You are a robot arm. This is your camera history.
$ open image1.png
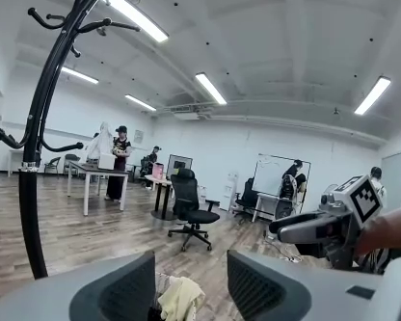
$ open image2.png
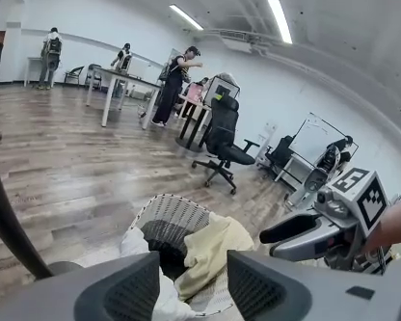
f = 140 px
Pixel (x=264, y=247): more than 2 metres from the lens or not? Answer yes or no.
no
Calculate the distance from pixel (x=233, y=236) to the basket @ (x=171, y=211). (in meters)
approx. 0.28 metres
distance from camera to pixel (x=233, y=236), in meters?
approx. 0.46 metres
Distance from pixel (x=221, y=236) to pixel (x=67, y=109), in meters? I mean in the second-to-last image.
approx. 5.45 metres
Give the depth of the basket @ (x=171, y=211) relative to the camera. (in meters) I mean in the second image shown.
approx. 0.59 metres
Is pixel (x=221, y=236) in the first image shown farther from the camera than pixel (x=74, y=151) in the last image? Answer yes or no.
yes
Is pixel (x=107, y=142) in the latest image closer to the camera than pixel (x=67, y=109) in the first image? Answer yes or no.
yes
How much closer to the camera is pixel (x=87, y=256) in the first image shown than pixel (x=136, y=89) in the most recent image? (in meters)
3.57 metres
